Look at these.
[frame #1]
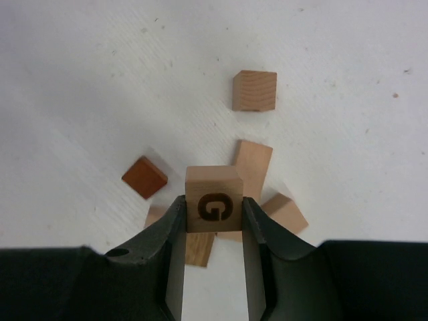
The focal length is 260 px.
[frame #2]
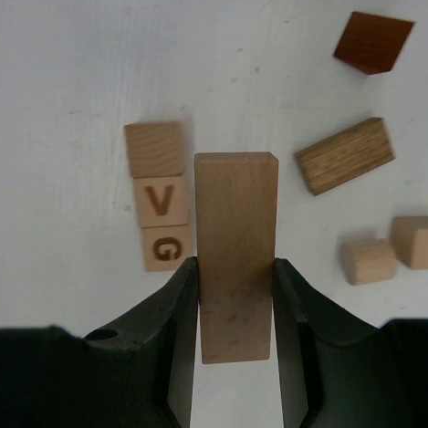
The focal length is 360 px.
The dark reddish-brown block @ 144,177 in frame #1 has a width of 27 millimeters.
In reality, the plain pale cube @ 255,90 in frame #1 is 33 millimeters wide.
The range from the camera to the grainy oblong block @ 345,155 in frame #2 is 231 millimeters.
